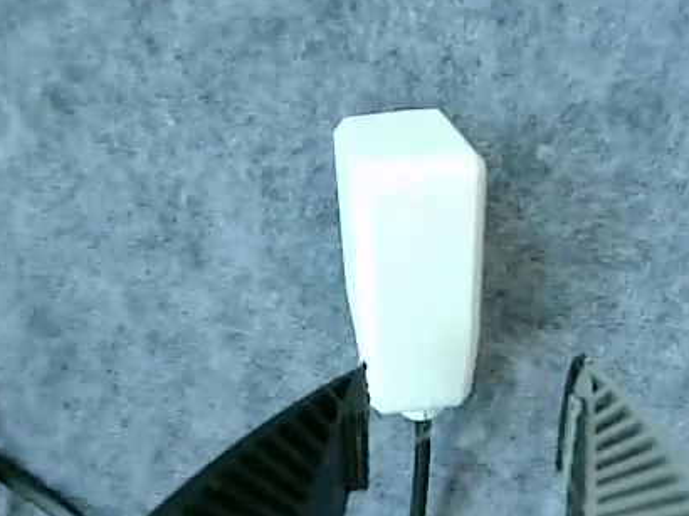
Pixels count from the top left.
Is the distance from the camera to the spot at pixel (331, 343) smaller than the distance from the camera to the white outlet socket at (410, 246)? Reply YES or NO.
NO
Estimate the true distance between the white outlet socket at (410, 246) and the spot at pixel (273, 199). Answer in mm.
45 mm
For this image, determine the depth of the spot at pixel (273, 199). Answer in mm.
153 mm
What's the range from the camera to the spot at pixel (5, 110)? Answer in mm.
156 mm
